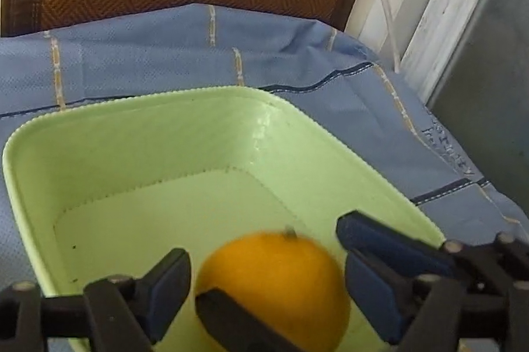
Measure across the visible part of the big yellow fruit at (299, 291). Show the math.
Actual size ≈ 5.7 cm
Edges: (218, 248), (349, 317)
Apparent size = √((349 − 218)² + (317 − 248)²) = 148 px
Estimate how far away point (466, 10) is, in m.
0.431
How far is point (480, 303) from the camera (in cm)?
9.2
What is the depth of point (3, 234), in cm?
18.5
